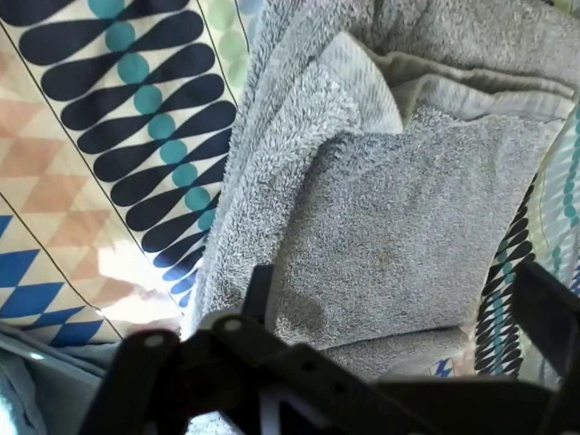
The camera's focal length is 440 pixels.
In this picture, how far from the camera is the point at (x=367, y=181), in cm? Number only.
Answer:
33.4
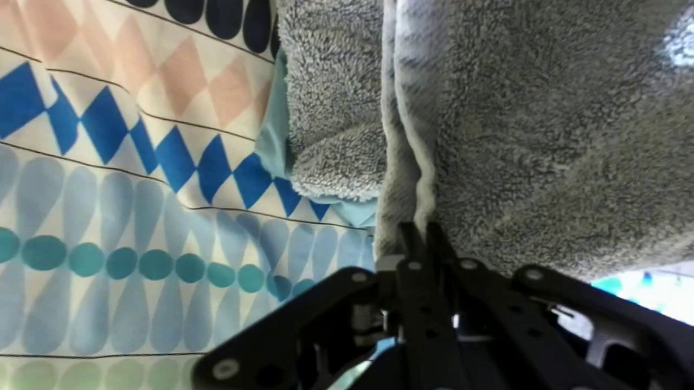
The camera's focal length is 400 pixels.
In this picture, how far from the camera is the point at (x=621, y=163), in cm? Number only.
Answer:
18.0
